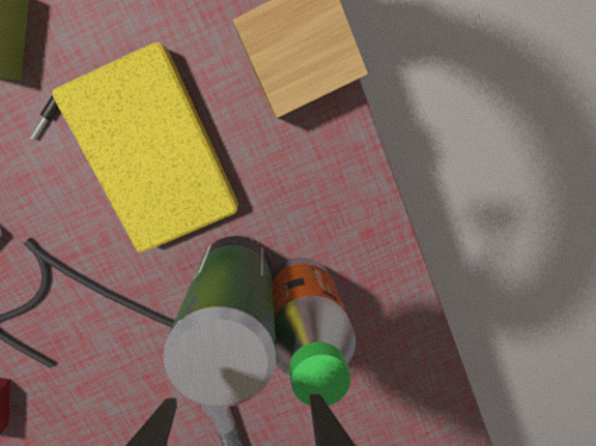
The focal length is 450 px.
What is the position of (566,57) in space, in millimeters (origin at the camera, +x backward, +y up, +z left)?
(-1050, 370, -601)

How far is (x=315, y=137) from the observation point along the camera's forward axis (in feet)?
1.040

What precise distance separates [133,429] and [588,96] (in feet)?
3.836

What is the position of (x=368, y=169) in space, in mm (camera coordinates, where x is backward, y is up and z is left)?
(-325, 38, -50)

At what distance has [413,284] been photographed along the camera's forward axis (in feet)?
1.144

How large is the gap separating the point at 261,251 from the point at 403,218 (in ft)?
0.355

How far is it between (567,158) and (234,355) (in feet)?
3.751

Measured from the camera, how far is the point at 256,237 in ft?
1.085

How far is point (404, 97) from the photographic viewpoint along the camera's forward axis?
1043mm

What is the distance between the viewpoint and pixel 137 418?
1.177ft

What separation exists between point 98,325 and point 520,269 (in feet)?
3.603

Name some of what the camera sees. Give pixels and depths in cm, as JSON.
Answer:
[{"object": "bolt", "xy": [227, 433], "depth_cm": 34.6}, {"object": "sponge", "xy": [148, 146], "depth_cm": 28.3}, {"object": "can", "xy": [225, 326], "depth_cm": 20.1}, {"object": "bottle", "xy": [311, 330], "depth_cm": 23.9}, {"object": "block", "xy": [300, 45], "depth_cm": 24.9}, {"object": "plug", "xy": [46, 116], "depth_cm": 29.3}]

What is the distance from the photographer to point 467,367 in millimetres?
1223

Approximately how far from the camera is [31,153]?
305 millimetres

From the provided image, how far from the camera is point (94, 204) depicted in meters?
0.316
